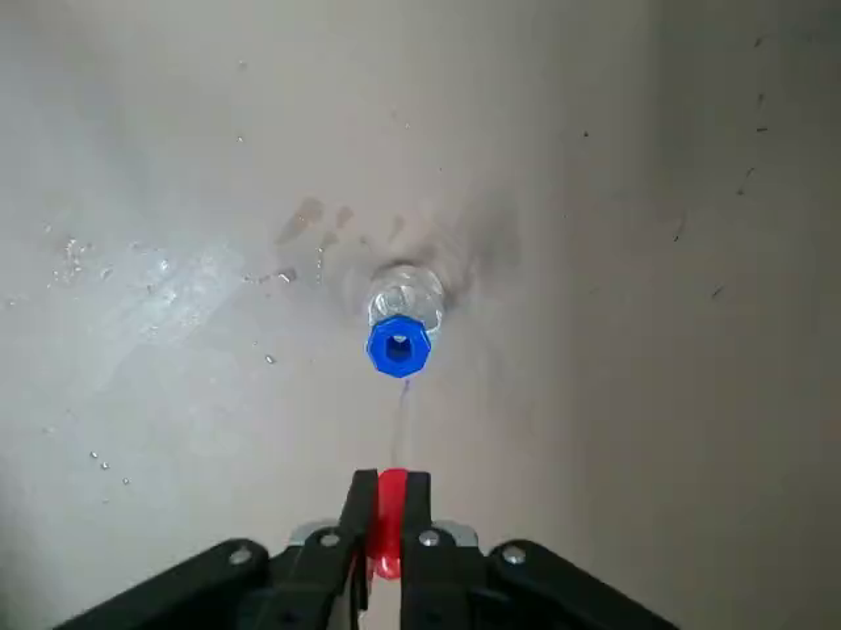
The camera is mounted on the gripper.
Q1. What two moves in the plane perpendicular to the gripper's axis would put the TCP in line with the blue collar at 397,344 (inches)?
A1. Left by 0.2 in and up by 0.9 in

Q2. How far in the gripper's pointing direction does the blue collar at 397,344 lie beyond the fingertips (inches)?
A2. Approximately 5.6 in

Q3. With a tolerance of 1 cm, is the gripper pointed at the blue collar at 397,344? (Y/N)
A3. N

